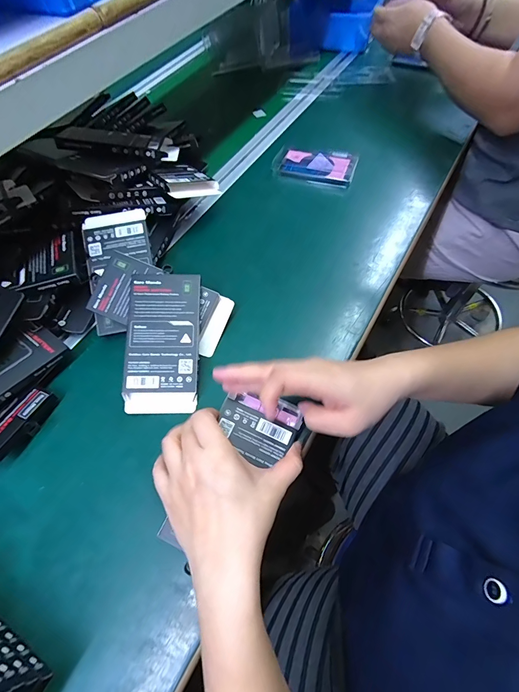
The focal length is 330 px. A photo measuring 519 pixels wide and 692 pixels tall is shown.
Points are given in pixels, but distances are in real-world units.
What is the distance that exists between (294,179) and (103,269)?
12.98 inches

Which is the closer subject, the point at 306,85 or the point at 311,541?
the point at 306,85

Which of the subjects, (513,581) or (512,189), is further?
(512,189)

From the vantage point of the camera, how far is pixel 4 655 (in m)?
0.243

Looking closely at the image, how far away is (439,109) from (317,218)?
14.12 inches

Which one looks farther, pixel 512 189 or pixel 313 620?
pixel 512 189

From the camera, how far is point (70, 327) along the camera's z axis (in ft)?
1.324

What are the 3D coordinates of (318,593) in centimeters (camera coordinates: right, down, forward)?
(8.4, 35.4, 46.9)

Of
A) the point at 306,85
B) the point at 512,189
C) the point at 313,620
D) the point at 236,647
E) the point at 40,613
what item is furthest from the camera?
the point at 306,85

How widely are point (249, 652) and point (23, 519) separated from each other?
23.9cm

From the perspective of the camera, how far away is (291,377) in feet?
0.879

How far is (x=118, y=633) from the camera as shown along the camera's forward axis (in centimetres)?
26.6

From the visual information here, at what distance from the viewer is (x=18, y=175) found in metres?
0.442

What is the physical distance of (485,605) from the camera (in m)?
0.188

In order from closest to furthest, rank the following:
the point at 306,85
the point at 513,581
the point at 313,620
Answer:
1. the point at 513,581
2. the point at 313,620
3. the point at 306,85

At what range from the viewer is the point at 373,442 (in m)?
0.493

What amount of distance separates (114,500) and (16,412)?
138mm

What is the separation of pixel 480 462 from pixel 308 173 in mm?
461

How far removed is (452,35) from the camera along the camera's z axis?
1.668 feet

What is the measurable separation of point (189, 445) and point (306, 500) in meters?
0.762

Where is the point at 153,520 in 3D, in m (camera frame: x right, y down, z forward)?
(-0.100, 0.164, 0.309)

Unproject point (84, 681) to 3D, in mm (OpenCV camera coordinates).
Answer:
(-136, 259, 254)

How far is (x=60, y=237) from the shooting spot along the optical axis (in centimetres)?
40.2
